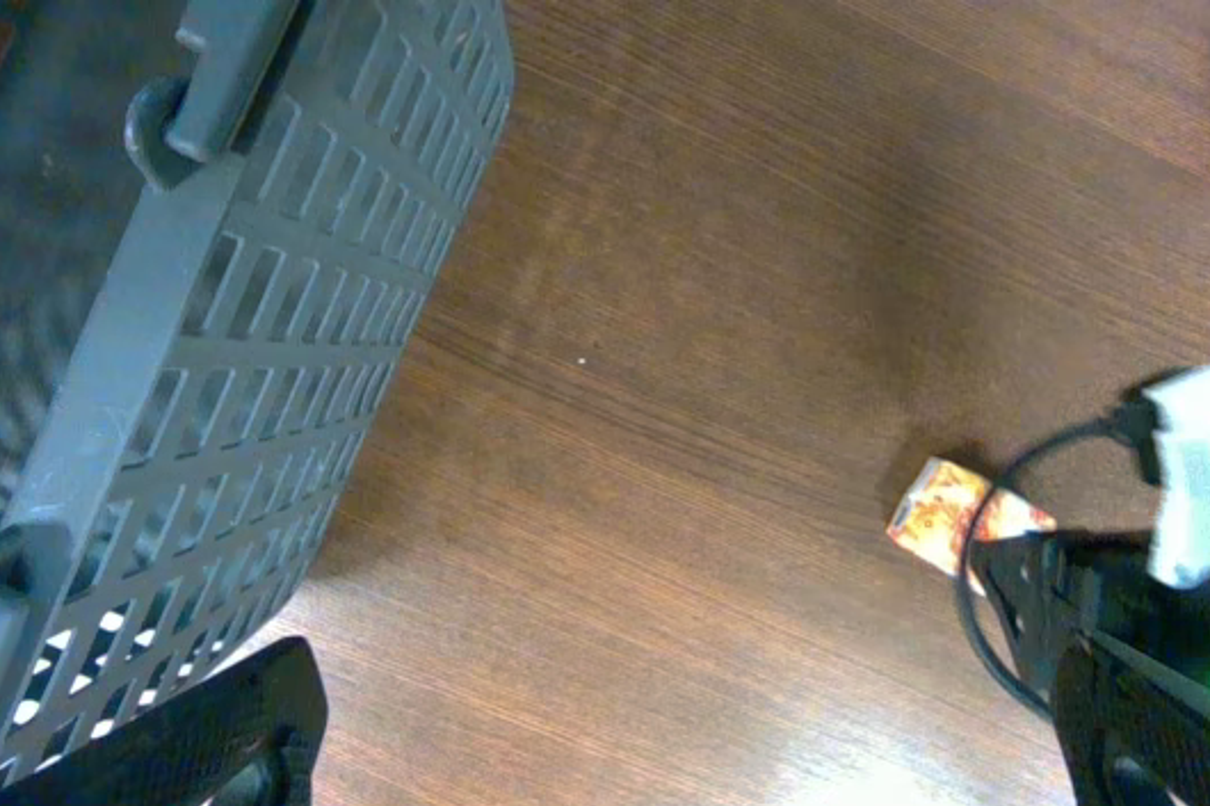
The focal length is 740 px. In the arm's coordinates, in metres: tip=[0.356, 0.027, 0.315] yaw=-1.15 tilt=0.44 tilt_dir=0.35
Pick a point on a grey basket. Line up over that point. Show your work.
Grey basket: pixel (156, 489)
Where the gripper would land: (674, 465)
Offset right in the image ~ -0.145 m
Offset up in the image ~ 0.010 m, after correcting for the viewing angle (in raw pixels, the point is below the landing spot)
Image right, in the arm's axes = (cos(yaw), sin(yaw)) = (cos(-1.15), sin(-1.15)) = (0.408, -0.913)
Image up, in the arm's axes = (-sin(yaw), cos(yaw)) = (0.913, 0.408)
Move = offset right * image right + offset up * image up = -0.145 * (0.408, -0.913) + 0.010 * (0.913, 0.408) = (-0.050, 0.136) m
New position = tip + move = (0.356, 0.027) + (-0.050, 0.136) = (0.306, 0.163) m
Distance to move = sqrt((-0.050)**2 + 0.136**2) = 0.145 m
Lined up before the move (within 0.02 m)? 0.145 >= 0.02, so no
